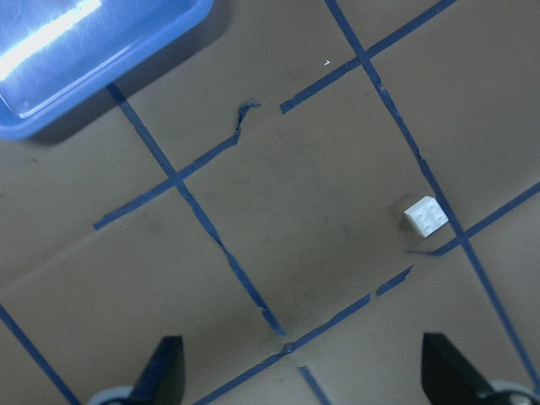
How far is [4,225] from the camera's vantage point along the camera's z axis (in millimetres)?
409

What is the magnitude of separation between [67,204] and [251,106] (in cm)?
22.1

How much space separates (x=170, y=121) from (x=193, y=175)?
6.1 centimetres

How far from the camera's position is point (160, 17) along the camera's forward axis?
392 mm

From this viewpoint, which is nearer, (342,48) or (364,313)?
(342,48)

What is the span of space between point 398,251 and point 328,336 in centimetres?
13.0

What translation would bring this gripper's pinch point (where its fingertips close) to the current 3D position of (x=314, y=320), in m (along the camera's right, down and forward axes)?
(0.035, 0.081, 0.296)

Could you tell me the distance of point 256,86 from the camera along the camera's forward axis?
16.17 inches

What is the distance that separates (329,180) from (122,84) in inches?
9.42

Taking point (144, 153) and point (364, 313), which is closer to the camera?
point (144, 153)

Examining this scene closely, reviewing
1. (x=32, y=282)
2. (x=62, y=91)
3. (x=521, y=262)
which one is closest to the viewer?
(x=62, y=91)

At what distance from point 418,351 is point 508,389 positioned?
0.136 meters

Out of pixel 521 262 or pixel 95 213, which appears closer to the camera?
pixel 95 213

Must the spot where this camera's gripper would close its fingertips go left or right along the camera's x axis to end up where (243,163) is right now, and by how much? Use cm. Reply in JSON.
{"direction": "left", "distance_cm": 4.5}

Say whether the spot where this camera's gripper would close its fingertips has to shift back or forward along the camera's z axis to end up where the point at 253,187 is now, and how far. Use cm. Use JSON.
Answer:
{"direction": "forward", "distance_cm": 26.7}

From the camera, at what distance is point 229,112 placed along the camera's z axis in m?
0.412

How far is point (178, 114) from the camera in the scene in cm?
40.8

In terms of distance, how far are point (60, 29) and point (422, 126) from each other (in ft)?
1.280

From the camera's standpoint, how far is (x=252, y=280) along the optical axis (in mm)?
442

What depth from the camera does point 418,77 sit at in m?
0.424

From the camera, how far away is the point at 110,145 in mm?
407

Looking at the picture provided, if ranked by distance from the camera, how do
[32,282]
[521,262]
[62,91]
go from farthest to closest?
1. [521,262]
2. [32,282]
3. [62,91]

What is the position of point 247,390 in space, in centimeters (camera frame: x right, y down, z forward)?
(-3.3, 22.5, 46.1)

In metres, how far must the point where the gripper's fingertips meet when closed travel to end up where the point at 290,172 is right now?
0.283

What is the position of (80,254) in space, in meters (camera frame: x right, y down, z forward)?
(-0.210, 0.059, 0.421)

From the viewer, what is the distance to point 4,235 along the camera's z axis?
41.1cm

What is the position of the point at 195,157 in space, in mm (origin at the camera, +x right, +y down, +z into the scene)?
(-85, -45, 416)
